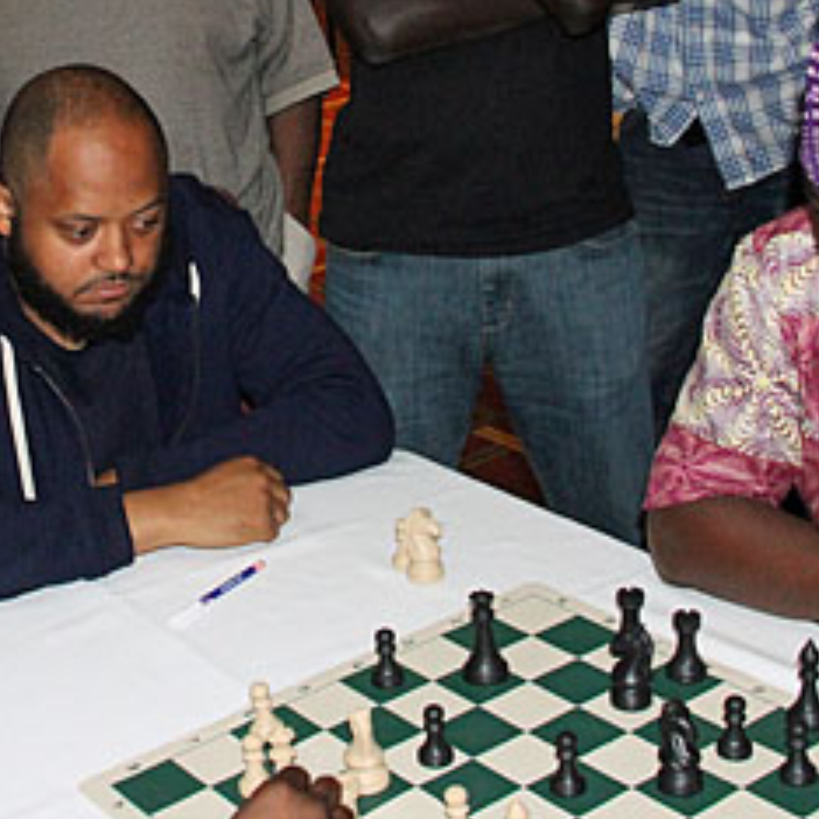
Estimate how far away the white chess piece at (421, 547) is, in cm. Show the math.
Edge pixels: (415, 507), (420, 585)
Physical size ≈ 9.5 cm
Apparent size = √((420 - 415)² + (585 - 507)²) = 78 px
Focal length ≈ 1790 px
Depth = focal length · physical size / apparent size = 1790 · 9.5 / 78 = 218.0 cm
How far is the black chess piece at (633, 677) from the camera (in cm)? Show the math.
Edge pixels: (634, 632), (634, 712)
Physical size ≈ 8.3 cm
Apparent size = 712 - 632 = 80 px
Depth = focal length · physical size / apparent size = 1790 · 8.3 / 80 = 185.7 cm
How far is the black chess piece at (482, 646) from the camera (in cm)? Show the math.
Edge pixels: (471, 592), (489, 689)
Physical size ≈ 10.7 cm
Apparent size = √((489 - 471)² + (689 - 592)²) = 99 px
Depth = focal length · physical size / apparent size = 1790 · 10.7 / 99 = 193.5 cm
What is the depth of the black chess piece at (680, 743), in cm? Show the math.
Edge pixels: (680, 701), (680, 799)
Physical size ≈ 9.2 cm
Apparent size = 799 - 701 = 98 px
Depth = focal length · physical size / apparent size = 1790 · 9.2 / 98 = 168.0 cm
